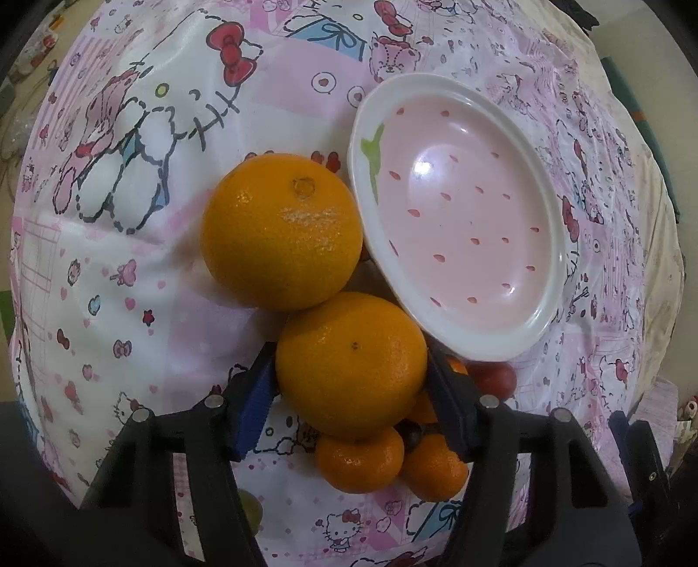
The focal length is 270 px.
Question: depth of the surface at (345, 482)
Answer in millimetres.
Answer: ~98 mm

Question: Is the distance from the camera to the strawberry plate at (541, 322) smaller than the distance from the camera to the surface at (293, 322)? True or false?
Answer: false

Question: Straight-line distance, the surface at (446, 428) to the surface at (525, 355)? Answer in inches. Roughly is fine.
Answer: ~6 in

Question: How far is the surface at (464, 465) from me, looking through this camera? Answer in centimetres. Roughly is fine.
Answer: ~12 cm

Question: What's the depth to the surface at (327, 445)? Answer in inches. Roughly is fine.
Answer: ~4 in

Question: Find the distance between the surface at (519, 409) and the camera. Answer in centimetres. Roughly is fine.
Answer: ~17 cm

